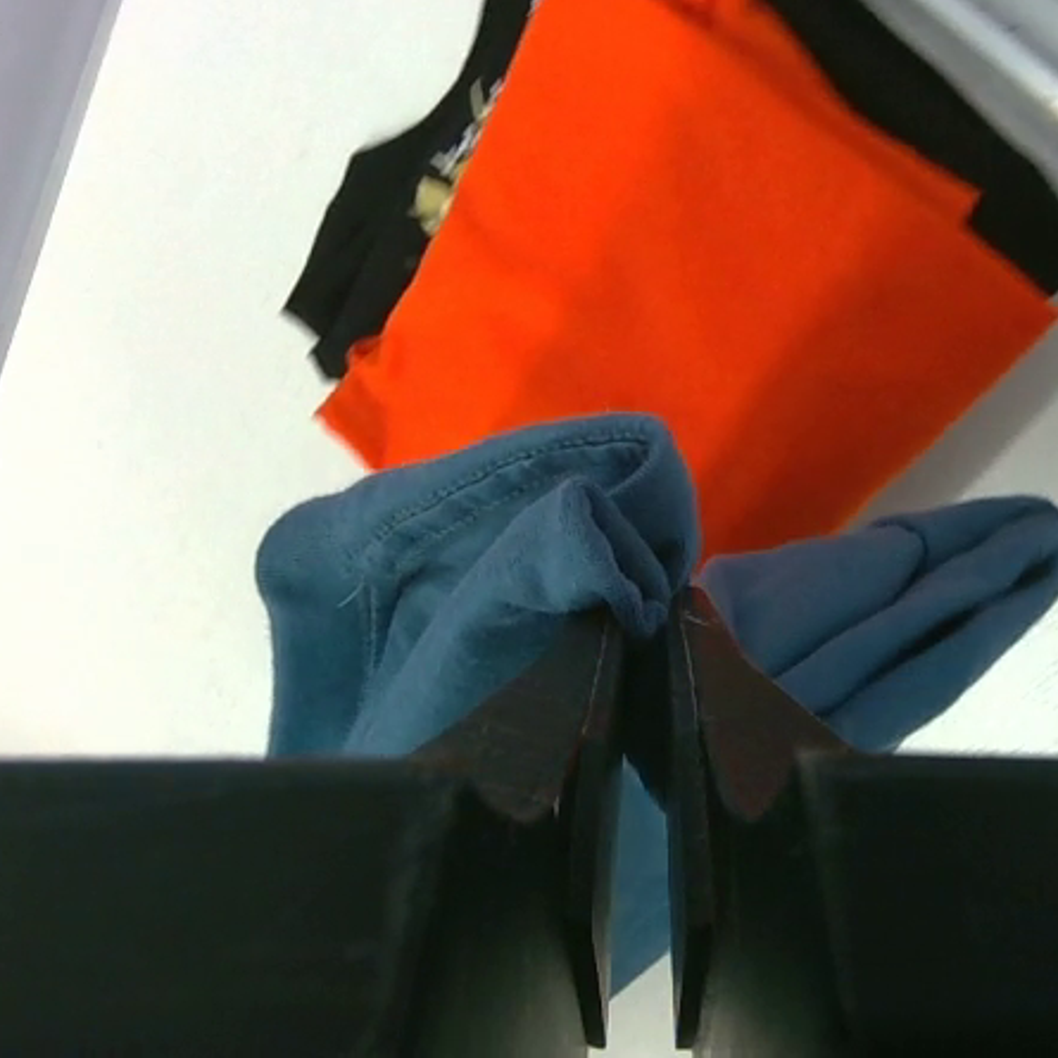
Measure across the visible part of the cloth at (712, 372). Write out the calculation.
Actual span: about 19.4 cm
Opposite edges: (484, 142), (852, 514)
Span in the image = sqrt((852 - 484)^2 + (514 - 142)^2) = 523 px
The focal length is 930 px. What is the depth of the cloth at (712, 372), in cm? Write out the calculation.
Depth = focal length * actual span / span in the image = 930 * 19.4 / 523 = 34.5 cm
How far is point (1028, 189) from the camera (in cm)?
30.4
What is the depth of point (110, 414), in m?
0.543
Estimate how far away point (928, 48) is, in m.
0.328
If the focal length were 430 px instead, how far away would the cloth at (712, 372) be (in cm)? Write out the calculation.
Depth = focal length * actual span / span in the image = 430 * 19.4 / 523 = 16.0 cm
